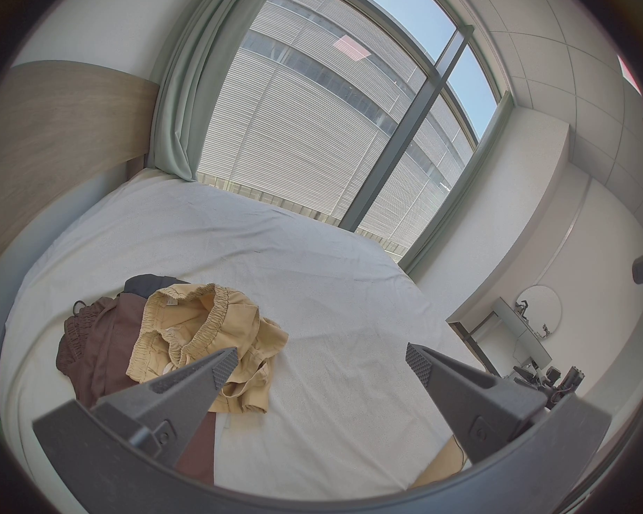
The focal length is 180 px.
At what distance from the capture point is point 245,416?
250 mm

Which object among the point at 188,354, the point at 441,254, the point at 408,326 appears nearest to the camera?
the point at 188,354

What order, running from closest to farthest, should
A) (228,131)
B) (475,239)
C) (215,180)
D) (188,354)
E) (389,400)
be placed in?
(188,354) < (389,400) < (228,131) < (215,180) < (475,239)

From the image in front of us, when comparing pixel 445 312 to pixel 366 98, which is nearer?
pixel 366 98

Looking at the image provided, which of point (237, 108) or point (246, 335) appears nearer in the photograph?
point (246, 335)

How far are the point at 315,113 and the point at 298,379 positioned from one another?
1412mm

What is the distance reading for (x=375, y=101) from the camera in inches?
42.70

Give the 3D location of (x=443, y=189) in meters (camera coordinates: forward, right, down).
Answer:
(1.738, 1.372, -0.757)

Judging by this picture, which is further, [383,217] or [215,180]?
[383,217]

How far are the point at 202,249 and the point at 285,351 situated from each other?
409 millimetres

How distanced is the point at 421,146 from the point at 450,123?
512mm

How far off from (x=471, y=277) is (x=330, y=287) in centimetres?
177.4

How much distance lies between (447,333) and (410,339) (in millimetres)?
466

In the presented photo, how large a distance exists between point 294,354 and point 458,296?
2.004 m

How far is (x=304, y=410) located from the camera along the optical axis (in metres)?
0.310

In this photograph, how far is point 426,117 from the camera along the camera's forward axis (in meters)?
1.201

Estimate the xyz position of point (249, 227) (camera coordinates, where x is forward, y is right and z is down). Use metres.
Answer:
(0.789, -0.331, -0.134)

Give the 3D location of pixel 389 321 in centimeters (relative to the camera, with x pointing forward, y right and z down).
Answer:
(73.5, 29.7, 28.2)

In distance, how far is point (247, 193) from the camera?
46.34 inches

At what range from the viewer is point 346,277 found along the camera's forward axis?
87.5 centimetres

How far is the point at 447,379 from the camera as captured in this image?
0.051 m

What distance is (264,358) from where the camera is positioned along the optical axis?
309 mm

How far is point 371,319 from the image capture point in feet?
2.254
